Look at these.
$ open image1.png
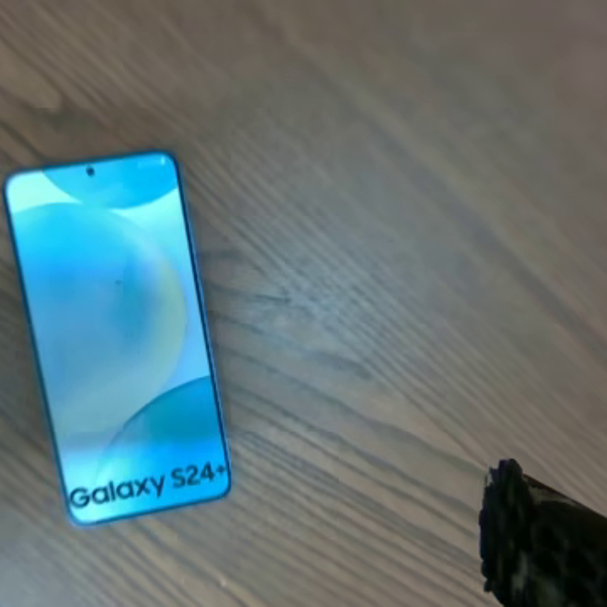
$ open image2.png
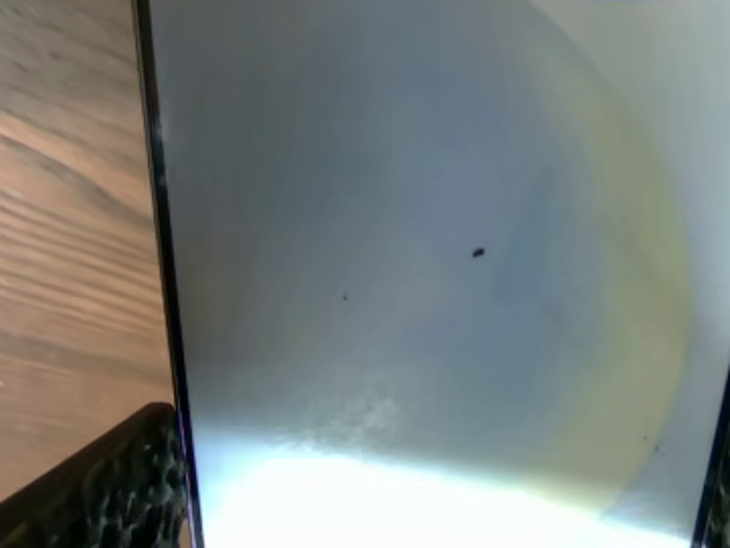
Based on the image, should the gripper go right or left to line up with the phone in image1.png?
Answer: left
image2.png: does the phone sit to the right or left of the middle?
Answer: right
